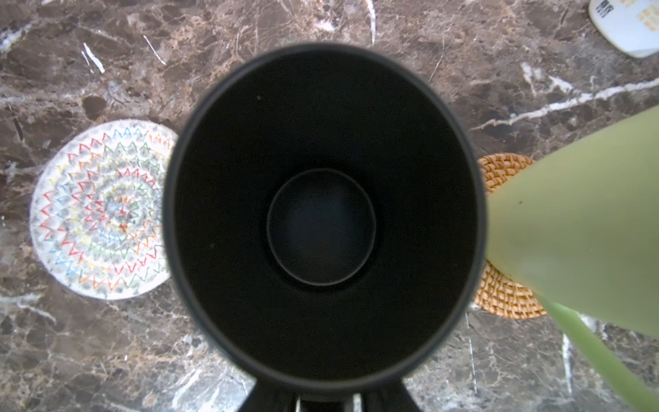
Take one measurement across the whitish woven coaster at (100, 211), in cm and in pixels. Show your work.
Real size ~ 10.3 cm
Edge pixels: (96, 297), (106, 123)
Apparent size = sqrt((106 - 96)**2 + (297 - 123)**2) = 174 px
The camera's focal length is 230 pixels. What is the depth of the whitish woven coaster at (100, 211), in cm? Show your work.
Depth = focal length * real size / apparent size = 230 * 10.3 / 174 = 13.6 cm
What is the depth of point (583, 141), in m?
0.10
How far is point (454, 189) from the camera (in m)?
0.07
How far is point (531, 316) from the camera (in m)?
0.15
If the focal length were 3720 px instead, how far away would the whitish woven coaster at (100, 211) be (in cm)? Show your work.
Depth = focal length * real size / apparent size = 3720 * 10.3 / 174 = 220.2 cm
